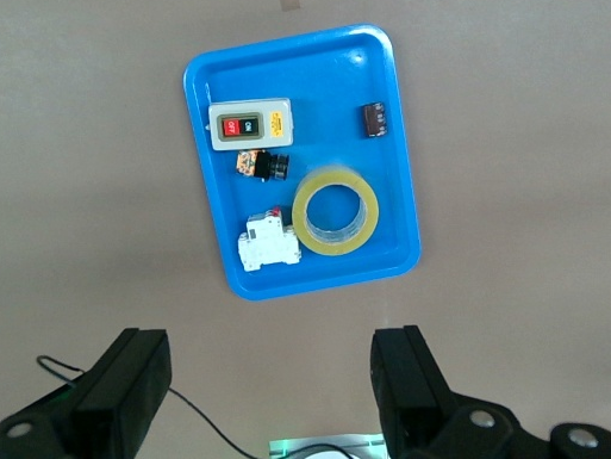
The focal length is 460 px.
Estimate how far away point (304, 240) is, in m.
0.595
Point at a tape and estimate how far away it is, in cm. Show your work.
Pixel: (332, 243)
Opposite edges: (335, 166), (335, 254)
Apparent size = 254 - 166 = 88 px
Real size ~ 11.5 cm
Distance = focal length * real size / apparent size = 460 * 11.5 / 88 = 60.1 cm
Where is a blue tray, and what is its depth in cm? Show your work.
Pixel: (332, 72)
Opposite edges: (282, 38), (329, 286)
Apparent size = sqrt((329 - 282)**2 + (286 - 38)**2) = 252 px
Real size ~ 33.1 cm
Distance = focal length * real size / apparent size = 460 * 33.1 / 252 = 60.4 cm
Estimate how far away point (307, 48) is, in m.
0.579
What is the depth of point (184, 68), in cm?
59.7
